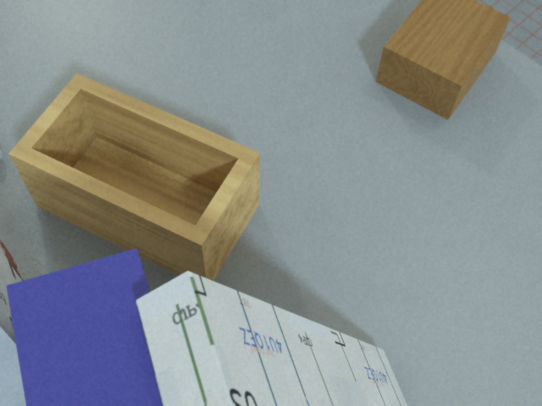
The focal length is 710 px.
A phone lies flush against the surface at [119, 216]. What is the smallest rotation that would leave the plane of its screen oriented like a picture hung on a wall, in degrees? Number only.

0

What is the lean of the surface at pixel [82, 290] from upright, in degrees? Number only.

90

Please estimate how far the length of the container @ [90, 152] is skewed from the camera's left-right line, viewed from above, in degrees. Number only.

27

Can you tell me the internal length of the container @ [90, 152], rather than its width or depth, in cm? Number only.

7.0

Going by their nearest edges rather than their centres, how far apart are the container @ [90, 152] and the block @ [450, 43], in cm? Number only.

8.6

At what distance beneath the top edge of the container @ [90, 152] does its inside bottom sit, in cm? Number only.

3.3

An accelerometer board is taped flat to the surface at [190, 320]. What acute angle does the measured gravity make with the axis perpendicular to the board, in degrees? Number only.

30

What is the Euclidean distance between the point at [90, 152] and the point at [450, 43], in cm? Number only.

16.3

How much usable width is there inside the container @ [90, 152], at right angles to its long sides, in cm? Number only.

3.2

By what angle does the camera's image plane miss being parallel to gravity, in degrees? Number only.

60

